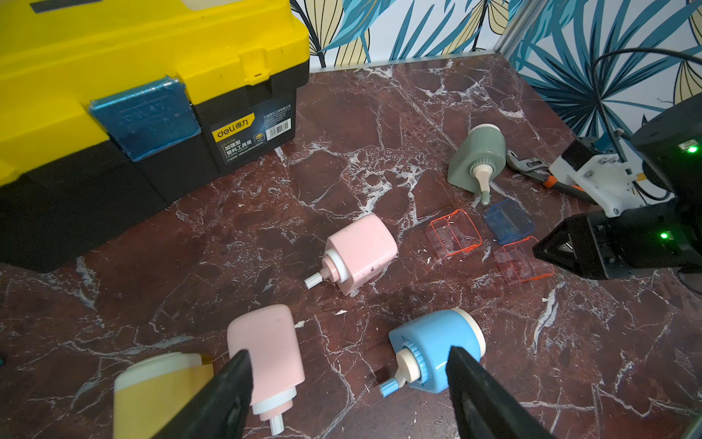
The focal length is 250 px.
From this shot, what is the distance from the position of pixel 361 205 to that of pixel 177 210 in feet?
0.807

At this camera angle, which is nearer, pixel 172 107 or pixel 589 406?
pixel 172 107

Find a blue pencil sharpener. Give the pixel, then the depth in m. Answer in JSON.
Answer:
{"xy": [437, 342], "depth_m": 0.224}

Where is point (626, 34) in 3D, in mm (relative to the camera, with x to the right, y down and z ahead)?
(555, -345, 494)

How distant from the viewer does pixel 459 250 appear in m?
0.366

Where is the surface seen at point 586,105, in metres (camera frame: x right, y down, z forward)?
(0.555, -0.247, 0.578)

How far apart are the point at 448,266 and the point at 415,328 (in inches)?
5.70

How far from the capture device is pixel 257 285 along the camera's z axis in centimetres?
29.6

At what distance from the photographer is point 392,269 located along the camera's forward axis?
0.338m

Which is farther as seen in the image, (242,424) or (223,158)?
(223,158)

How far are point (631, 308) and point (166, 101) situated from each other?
2.157ft

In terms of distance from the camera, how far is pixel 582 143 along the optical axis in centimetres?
28.1

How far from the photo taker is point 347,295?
0.311m

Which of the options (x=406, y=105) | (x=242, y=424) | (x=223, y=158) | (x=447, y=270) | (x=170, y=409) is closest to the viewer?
(x=242, y=424)

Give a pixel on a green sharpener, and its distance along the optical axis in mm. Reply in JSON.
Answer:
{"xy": [476, 159], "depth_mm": 363}

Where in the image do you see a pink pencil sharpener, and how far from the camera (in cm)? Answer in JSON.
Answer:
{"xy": [266, 349], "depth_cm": 20.1}

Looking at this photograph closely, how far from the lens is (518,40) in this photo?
0.664m

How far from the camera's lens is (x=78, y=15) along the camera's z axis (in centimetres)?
18.5

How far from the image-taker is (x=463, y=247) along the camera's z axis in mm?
372

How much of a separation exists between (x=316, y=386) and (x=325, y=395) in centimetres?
1.3
